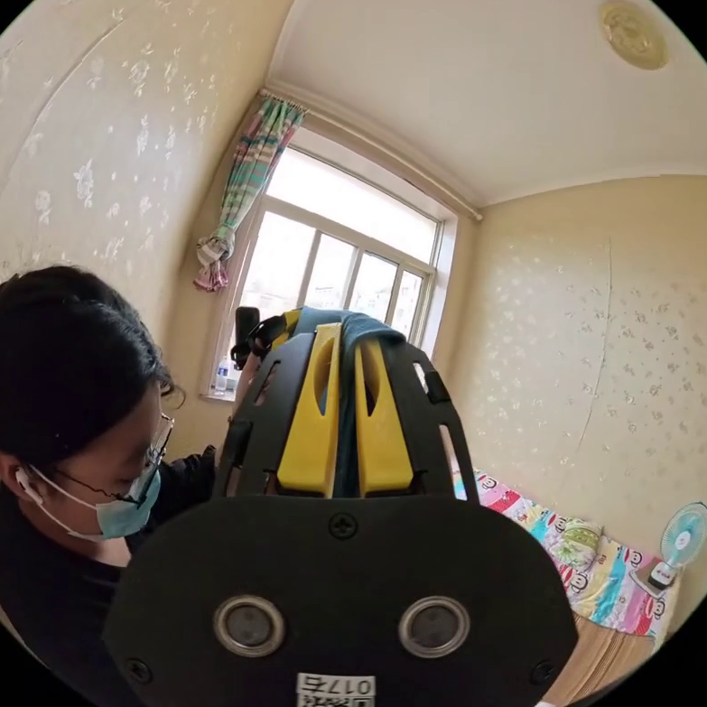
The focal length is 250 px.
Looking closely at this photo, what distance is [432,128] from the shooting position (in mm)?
1367

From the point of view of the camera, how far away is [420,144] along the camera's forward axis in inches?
62.27

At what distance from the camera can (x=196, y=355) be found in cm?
136.3

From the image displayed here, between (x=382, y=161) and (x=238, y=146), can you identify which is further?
(x=382, y=161)

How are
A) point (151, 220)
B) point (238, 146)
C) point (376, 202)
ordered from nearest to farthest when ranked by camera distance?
point (151, 220), point (238, 146), point (376, 202)

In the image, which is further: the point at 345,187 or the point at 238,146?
the point at 345,187

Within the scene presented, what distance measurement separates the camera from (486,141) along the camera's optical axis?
1.313m

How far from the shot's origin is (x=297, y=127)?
1.227m

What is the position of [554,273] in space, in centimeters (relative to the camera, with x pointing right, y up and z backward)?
(155.0, 57.2, -151.7)

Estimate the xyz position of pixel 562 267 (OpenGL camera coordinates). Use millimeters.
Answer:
(1585, 601, -1460)

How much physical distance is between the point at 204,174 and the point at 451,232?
209.7 cm

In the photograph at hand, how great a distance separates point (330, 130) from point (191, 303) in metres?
1.553

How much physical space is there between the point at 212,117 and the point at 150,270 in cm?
71.0

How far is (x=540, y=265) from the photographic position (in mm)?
1624

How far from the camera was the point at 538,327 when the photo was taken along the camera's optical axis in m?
1.624

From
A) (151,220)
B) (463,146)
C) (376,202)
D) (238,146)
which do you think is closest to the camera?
(151,220)

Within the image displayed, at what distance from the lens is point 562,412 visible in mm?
1377

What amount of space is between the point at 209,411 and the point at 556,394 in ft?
7.712

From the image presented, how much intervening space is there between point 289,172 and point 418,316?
168.3 centimetres

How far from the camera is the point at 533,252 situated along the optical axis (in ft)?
5.493

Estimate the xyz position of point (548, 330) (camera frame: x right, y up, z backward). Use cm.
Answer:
(144.9, 14.2, -155.5)

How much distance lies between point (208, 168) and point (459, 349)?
2.363 metres
